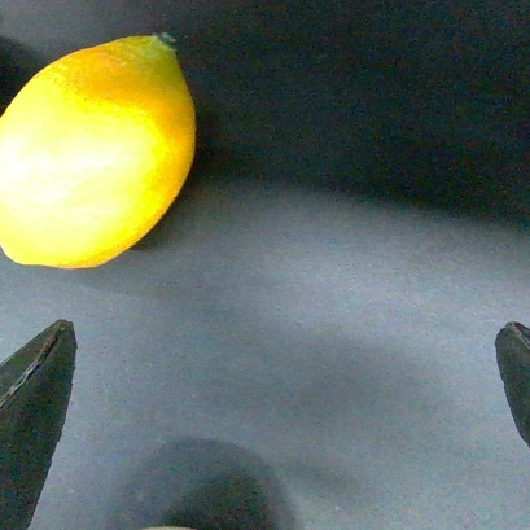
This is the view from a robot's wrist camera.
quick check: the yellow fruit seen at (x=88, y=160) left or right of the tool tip left
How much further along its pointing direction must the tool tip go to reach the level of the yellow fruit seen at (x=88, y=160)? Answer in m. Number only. 0.062
